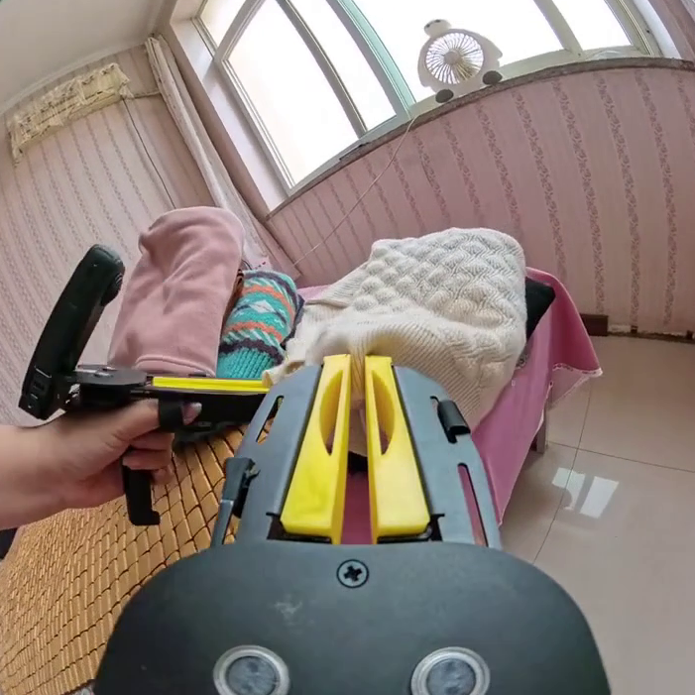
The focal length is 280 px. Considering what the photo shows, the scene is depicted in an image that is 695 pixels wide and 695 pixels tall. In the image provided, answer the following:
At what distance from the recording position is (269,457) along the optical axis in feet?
0.238

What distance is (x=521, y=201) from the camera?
73.4cm

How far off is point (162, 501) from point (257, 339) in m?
0.305

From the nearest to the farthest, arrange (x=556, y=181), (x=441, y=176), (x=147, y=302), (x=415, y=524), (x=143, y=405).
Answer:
1. (x=415, y=524)
2. (x=143, y=405)
3. (x=147, y=302)
4. (x=556, y=181)
5. (x=441, y=176)

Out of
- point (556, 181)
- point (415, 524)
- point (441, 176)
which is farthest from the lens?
point (441, 176)

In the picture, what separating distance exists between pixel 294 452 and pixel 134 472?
18.0 centimetres

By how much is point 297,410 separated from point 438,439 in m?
0.045

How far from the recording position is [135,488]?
15.9 centimetres

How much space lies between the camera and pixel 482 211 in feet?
2.773

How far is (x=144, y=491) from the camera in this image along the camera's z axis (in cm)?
16.4

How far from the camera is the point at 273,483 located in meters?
0.066

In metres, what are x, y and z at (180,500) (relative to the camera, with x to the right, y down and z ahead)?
(-0.244, 0.220, 0.326)

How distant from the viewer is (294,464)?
2.83 inches

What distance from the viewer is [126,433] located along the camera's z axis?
0.141 meters

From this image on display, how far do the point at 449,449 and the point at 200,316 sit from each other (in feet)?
1.219

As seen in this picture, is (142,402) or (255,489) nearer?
(255,489)

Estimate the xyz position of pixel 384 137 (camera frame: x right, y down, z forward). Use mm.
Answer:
(137, -796, 878)

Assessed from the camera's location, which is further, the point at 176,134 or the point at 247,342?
the point at 176,134

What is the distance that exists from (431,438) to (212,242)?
0.471 m

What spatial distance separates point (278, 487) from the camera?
0.213ft

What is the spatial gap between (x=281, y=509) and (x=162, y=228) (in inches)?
21.77

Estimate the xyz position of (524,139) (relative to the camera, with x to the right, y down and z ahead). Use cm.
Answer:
(52.6, -62.4, 59.1)

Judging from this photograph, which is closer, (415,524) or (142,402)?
(415,524)
